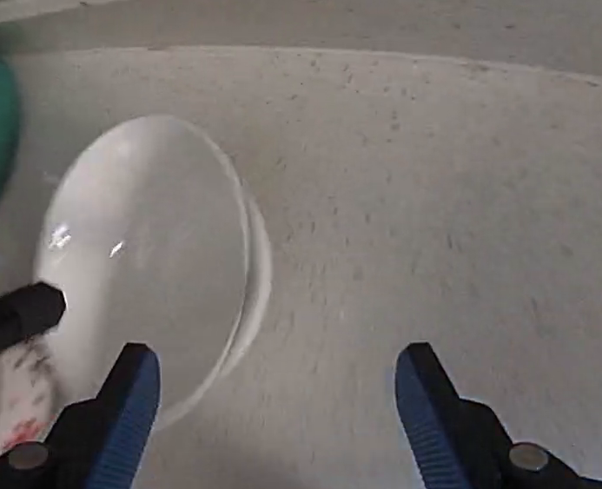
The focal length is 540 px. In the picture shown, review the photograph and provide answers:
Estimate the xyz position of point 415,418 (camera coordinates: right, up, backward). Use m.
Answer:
(0.023, -0.035, -0.101)

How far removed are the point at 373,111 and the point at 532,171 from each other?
0.208 ft

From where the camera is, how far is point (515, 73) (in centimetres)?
16.6

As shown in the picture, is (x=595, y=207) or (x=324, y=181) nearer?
(x=595, y=207)

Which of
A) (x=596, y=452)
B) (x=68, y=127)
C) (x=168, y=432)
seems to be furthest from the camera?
(x=68, y=127)

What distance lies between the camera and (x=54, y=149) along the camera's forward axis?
11.71 inches

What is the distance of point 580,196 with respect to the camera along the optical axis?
0.151 metres

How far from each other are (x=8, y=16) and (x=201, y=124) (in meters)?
0.158

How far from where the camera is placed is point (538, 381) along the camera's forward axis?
0.492 feet

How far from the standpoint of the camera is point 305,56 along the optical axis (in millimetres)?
212

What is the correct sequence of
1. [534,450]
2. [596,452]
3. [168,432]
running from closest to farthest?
1. [534,450]
2. [596,452]
3. [168,432]

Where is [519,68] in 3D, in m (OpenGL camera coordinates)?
(0.075, 0.059, -0.164)

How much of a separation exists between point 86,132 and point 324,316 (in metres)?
0.183

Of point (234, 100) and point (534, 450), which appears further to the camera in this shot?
point (234, 100)

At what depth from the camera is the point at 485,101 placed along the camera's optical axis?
0.561 feet

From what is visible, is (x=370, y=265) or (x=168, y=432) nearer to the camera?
(x=370, y=265)

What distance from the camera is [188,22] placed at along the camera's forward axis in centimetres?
21.6

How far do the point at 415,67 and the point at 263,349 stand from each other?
0.120 metres

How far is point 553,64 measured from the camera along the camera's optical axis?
154 mm

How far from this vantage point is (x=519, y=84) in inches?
6.50

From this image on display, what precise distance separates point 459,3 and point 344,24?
52 millimetres

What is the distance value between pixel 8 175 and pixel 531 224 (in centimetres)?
31.9

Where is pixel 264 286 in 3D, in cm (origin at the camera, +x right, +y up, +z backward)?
(-1.4, -1.6, -20.5)
